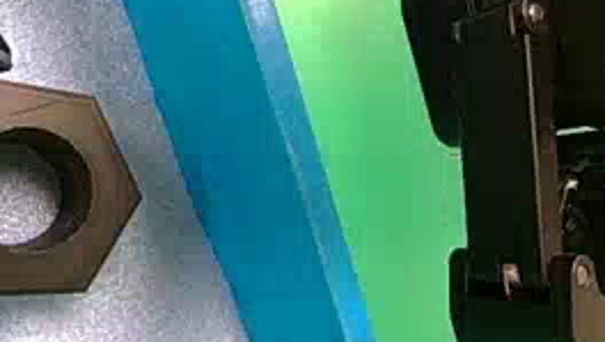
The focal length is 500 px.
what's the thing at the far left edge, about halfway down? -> a brown hex nut
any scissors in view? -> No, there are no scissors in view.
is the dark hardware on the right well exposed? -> Not really, much of it is nearly black with little detail showing.
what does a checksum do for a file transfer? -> It lets the receiver check whether the data got corrupted on the way.
How much distance lies between the spot at pixel (335, 171) and the nut near (104, 193), point to point? [cm] -> 20.6 centimetres.
